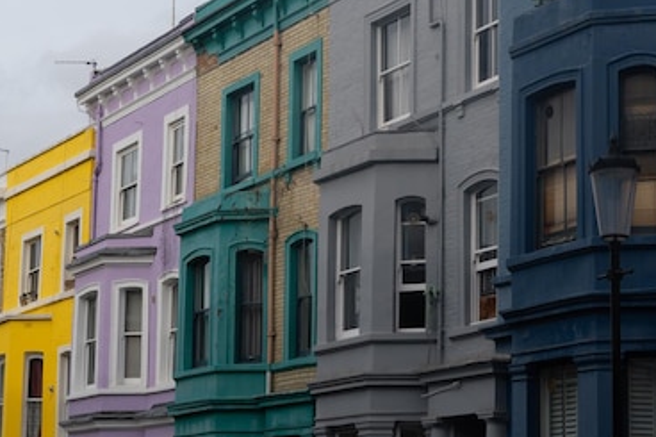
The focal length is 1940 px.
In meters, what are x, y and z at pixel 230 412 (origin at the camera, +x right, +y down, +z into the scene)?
(-1.67, 3.34, 33.28)

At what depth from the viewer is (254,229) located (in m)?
33.6

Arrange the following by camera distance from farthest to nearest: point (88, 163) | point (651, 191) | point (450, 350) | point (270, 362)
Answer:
1. point (88, 163)
2. point (270, 362)
3. point (450, 350)
4. point (651, 191)

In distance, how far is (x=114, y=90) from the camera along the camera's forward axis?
4050 centimetres

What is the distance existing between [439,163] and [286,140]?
5201 millimetres

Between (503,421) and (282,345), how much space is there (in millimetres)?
7602

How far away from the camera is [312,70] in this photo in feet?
108

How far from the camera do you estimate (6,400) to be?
141 ft

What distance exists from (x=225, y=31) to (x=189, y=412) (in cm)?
711

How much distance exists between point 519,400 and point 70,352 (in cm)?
1842

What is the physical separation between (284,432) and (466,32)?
25.4 feet

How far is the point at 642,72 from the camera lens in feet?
77.4

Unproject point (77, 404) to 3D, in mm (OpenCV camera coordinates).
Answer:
(-5038, 3728, 38840)

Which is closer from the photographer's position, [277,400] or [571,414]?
[571,414]

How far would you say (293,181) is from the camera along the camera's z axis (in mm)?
32926

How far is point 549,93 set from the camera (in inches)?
971

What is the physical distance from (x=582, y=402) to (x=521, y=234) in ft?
8.49

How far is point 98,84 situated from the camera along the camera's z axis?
41.1 m

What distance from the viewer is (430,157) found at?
28.9 m

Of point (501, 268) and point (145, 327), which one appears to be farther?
point (145, 327)

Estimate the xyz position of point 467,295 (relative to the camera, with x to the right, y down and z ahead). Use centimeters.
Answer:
(201, 110, 2786)

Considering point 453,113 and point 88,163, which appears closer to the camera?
point 453,113

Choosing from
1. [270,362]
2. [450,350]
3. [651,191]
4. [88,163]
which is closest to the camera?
[651,191]
